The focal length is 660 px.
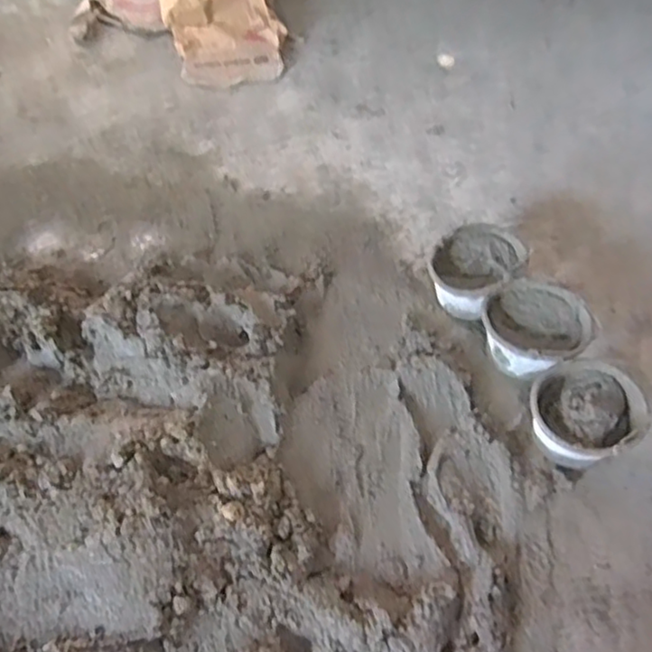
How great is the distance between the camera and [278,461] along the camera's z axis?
4.898 feet

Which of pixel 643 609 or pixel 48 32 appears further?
pixel 48 32

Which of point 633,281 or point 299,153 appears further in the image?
point 299,153

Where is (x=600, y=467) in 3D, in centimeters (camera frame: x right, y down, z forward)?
(63.1, 32.6, 152.8)

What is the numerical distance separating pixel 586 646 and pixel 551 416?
0.47 metres

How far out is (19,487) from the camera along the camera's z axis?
1.39 m

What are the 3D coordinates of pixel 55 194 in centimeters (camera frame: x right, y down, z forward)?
(-82.8, -40.2, 201.9)

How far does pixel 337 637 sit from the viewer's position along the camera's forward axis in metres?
1.27

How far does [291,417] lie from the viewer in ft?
5.12

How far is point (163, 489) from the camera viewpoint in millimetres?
1375

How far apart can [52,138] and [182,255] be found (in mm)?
674

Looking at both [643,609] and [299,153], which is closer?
[643,609]

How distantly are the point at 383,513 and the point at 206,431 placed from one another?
0.44 meters

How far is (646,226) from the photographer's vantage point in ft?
6.48

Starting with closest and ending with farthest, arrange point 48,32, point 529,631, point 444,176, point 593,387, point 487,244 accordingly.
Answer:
1. point 529,631
2. point 593,387
3. point 487,244
4. point 444,176
5. point 48,32

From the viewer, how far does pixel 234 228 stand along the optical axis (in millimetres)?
1951

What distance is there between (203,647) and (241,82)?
1841mm

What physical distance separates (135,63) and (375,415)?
1.60 metres

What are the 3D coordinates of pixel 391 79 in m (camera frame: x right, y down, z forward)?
(0.228, -0.863, 2.346)

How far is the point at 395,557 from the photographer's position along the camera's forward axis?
1397mm

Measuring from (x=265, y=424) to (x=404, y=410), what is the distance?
0.34 metres

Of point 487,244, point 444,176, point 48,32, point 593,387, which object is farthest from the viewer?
point 48,32

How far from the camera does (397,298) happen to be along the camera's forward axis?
5.933 feet
